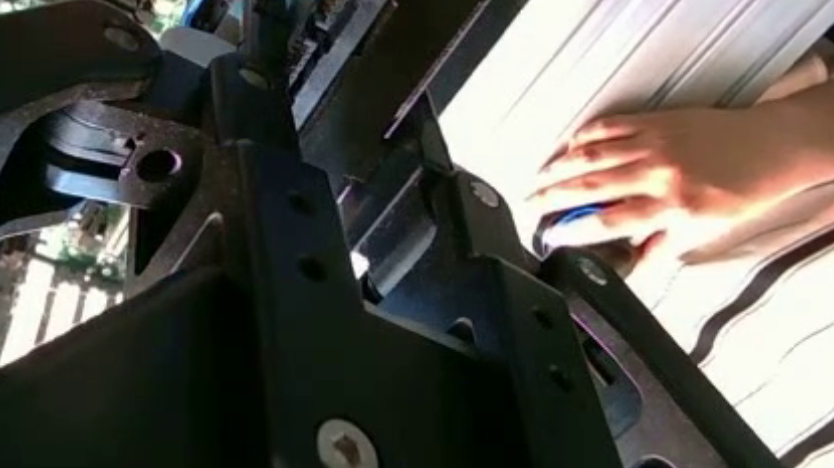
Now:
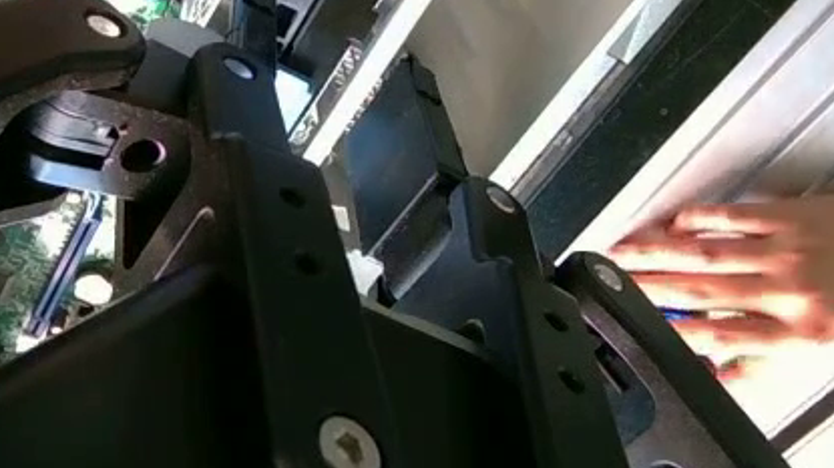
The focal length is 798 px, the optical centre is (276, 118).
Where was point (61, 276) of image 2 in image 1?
hidden
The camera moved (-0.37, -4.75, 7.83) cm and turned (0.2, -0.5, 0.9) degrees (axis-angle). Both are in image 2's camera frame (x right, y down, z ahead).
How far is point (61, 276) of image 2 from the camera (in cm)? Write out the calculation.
Match in image 1: hidden, so can't triangulate
Estimated depth ≈ 40.3 cm
